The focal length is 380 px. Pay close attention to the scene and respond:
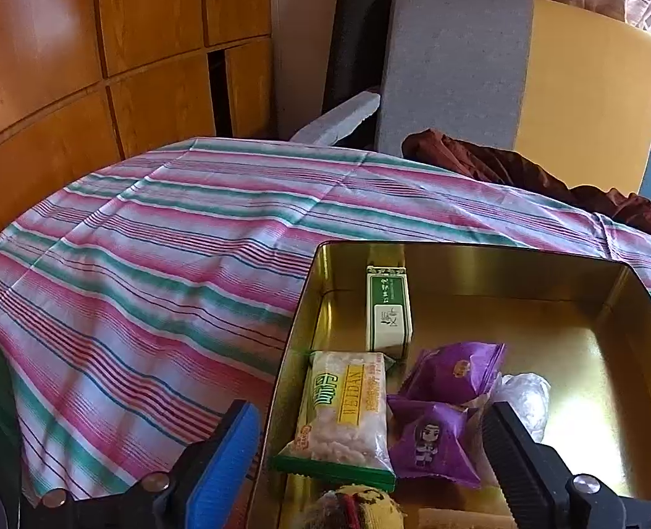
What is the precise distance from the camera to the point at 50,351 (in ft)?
0.912

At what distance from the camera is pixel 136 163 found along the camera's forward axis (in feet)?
2.062

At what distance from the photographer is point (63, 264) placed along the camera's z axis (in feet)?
1.271

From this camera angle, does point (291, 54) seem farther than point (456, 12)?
Yes

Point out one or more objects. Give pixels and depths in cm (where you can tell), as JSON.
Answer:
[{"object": "Weidan rice snack pack", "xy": [341, 411], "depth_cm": 18.6}, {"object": "brown cloth", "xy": [649, 205], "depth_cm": 38.9}, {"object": "clear-wrapped bun", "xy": [525, 397]}, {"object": "green box", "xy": [388, 312], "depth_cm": 25.4}]

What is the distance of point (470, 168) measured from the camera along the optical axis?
0.544 meters

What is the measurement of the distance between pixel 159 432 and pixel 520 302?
0.984 ft

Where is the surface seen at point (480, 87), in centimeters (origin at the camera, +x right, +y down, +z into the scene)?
(37.9, -46.3, 83.6)

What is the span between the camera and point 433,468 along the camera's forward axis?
165 millimetres

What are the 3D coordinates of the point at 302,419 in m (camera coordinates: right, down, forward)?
(-0.015, 0.091, 0.211)

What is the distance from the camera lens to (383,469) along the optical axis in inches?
6.23

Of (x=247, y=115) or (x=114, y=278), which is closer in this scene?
(x=114, y=278)

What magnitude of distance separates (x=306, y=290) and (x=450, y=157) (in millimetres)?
391

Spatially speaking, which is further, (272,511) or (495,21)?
(495,21)

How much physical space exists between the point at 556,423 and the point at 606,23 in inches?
39.87

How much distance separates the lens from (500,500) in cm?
16.8

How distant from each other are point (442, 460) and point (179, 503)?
5.65 inches

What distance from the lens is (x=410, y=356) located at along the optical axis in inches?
10.18
